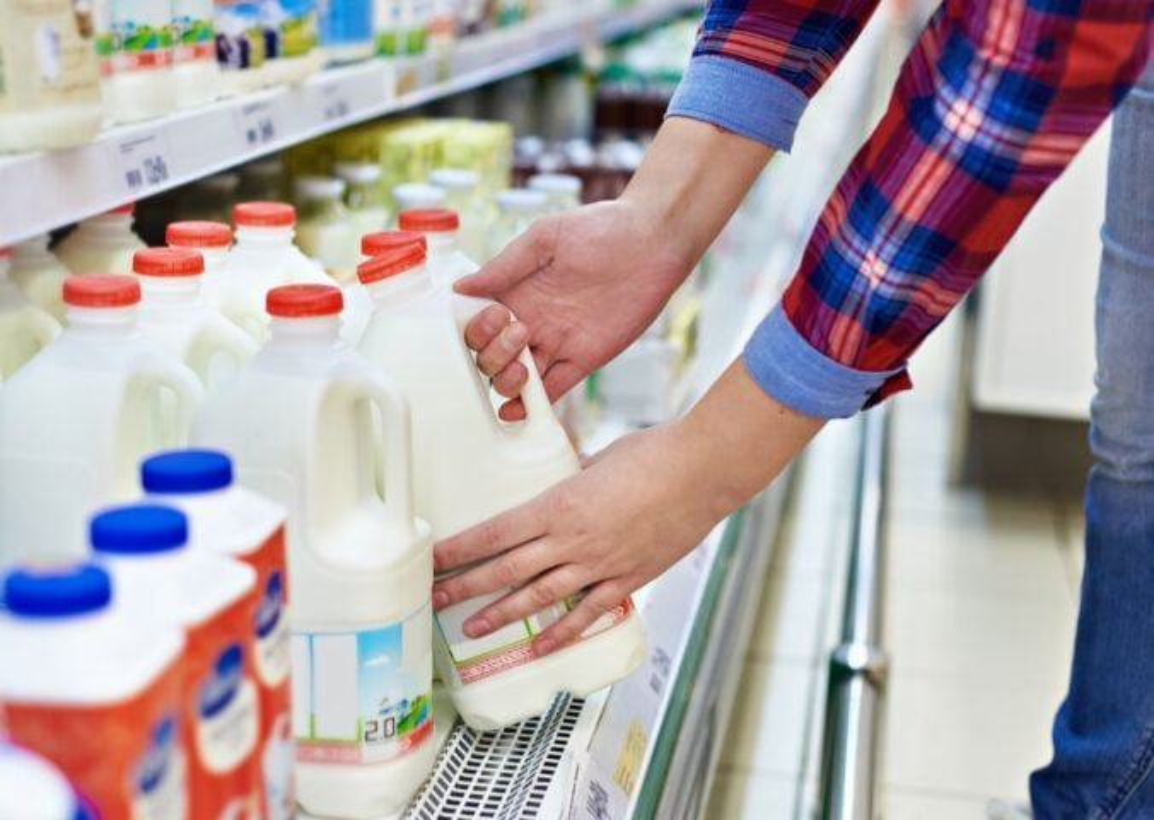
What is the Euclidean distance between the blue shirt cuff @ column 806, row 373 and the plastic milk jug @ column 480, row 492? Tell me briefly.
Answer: About 0.20 m apart.
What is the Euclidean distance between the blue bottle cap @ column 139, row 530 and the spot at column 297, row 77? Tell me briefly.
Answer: About 0.74 m apart.
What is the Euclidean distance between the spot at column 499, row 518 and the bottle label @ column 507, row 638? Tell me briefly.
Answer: About 0.08 m apart.
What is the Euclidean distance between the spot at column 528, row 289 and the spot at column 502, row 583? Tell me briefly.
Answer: About 0.29 m apart.
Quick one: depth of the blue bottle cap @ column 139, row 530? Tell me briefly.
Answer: Roughly 1.01 m.
